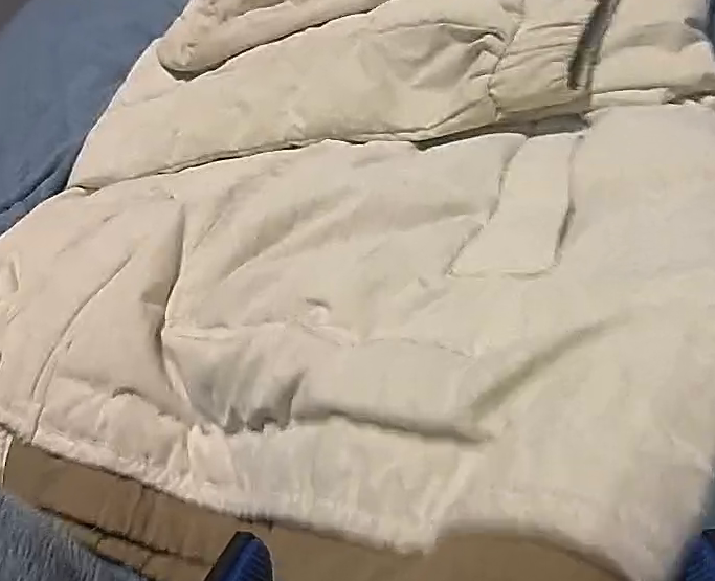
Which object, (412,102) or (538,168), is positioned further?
(412,102)

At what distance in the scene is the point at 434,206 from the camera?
26.1cm

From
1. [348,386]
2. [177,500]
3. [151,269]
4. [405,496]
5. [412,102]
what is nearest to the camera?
[405,496]

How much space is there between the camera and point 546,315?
0.153m

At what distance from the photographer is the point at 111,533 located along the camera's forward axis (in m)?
0.211

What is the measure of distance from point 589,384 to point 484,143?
0.235 metres

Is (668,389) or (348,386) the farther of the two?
(348,386)

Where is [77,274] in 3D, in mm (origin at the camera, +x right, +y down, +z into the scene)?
(-132, -11, 282)

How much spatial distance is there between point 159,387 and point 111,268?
7.0 centimetres

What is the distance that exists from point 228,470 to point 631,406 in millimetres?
143

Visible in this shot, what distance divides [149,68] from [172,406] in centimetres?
47.1

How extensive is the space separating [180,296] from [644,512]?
0.206m

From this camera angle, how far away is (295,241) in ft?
0.825

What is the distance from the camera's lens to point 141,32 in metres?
0.723

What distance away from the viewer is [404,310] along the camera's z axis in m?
0.195

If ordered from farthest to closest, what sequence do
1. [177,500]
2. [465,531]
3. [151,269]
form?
1. [151,269]
2. [177,500]
3. [465,531]

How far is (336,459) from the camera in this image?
156mm

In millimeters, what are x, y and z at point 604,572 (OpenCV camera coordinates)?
(38, 44, 88)

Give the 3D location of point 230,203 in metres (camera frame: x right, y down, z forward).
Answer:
(-0.057, -0.039, 0.285)

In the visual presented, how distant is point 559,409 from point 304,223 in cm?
15.9

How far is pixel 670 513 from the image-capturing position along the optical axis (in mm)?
94

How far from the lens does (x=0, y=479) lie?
233 millimetres

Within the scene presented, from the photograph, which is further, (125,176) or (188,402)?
(125,176)
